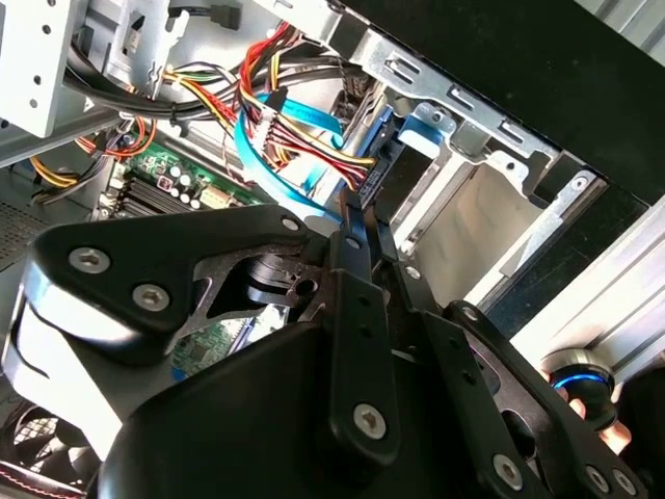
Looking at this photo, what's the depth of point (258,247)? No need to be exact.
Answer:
Estimated at 4 in.
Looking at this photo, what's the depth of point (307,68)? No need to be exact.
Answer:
Estimated at 9 in.
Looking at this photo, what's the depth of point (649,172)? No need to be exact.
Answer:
Estimated at 6 in.
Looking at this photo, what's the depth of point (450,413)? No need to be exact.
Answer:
Estimated at 3 in.
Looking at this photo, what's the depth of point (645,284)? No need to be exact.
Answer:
Estimated at 14 in.
